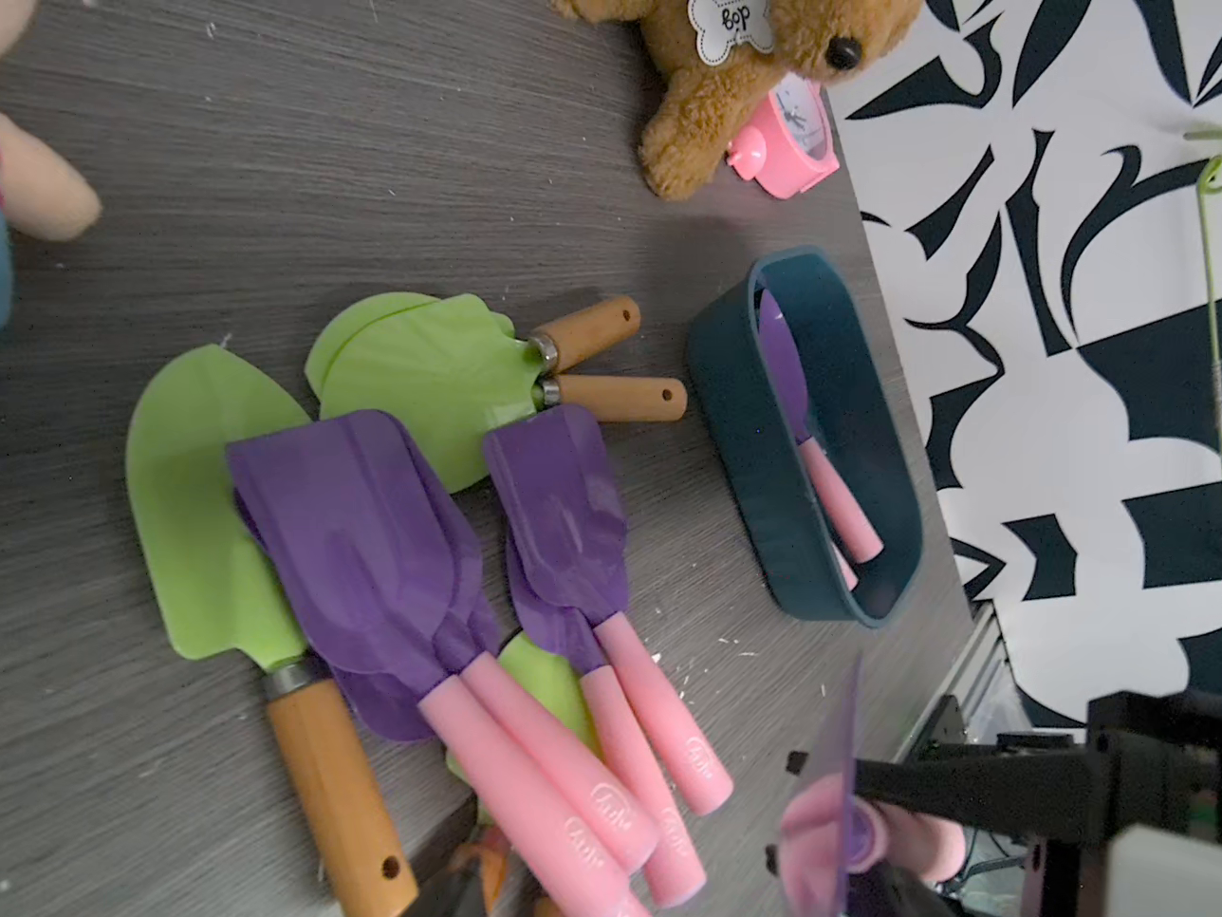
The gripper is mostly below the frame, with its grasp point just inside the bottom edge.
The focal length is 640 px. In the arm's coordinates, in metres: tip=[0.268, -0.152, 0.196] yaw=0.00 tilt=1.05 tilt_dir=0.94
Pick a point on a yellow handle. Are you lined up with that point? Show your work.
Yellow handle: at (318, 741)
Spot straight below the gripper: (282, 827)
Offset right in the image ~ -0.001 m
Offset up in the image ~ 0.025 m
Image right, in the arm's axes = (cos(yaw), sin(yaw)) = (cos(0.00), sin(0.00)) = (1.000, 0.000)
Image up, in the arm's axes = (-sin(yaw), cos(yaw)) = (0.000, 1.000)
Move = offset right * image right + offset up * image up = -0.001 * (1.000, 0.000) + 0.025 * (0.000, 1.000) = (-0.001, 0.025) m
Goal = tip + move = (0.268, -0.152) + (-0.001, 0.025) = (0.267, -0.127) m
Length of the move = sqrt((-0.001)**2 + 0.025**2) = 0.025 m
Lined up (within 0.02 m)? 0.025 >= 0.02, so no
